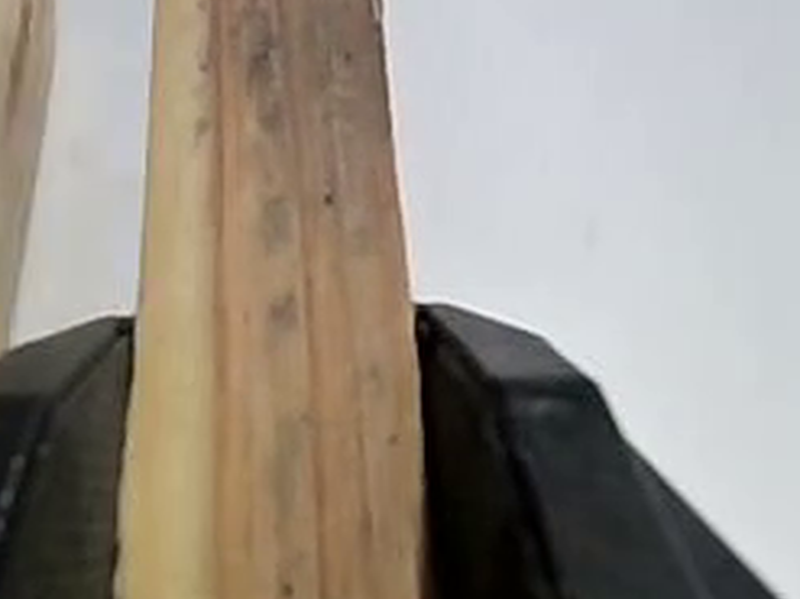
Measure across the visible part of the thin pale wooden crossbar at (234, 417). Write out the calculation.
Real size ≈ 2.7 cm
Edge pixels: (127, 417), (419, 417)
Size in the image = 419 - 127 = 292 px
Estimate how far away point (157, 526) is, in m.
0.09
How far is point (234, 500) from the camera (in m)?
0.09
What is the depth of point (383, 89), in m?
0.11
